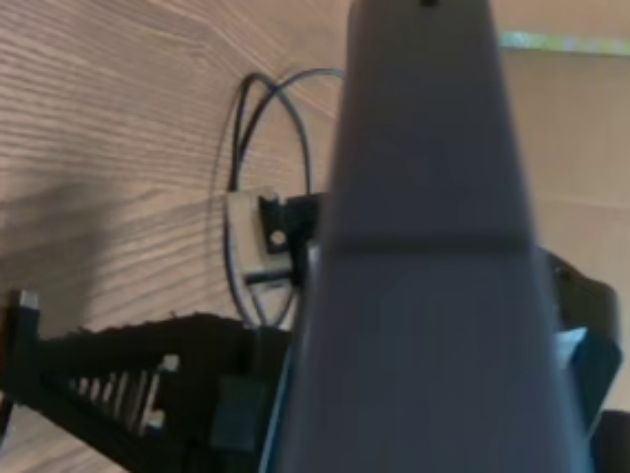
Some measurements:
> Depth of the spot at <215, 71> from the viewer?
The distance from the camera to the spot at <215, 71> is 47.7cm.
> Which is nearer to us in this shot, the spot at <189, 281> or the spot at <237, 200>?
Between the spot at <189, 281> and the spot at <237, 200>, the one more in the foreground is the spot at <237, 200>.
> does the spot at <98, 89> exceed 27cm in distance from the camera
Yes
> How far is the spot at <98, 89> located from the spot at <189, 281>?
The Euclidean distance from the spot at <98, 89> to the spot at <189, 281> measures 14.3cm.
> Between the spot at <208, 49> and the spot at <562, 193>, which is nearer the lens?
Between the spot at <208, 49> and the spot at <562, 193>, the nearer to the camera turns out to be the spot at <208, 49>.
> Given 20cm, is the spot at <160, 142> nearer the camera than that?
No
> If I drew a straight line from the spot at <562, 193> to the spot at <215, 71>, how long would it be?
The real-world distance between the spot at <562, 193> and the spot at <215, 71> is approximately 69.1cm.
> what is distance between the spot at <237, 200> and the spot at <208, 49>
The straight-line distance between the spot at <237, 200> and the spot at <208, 49> is 18.5cm.
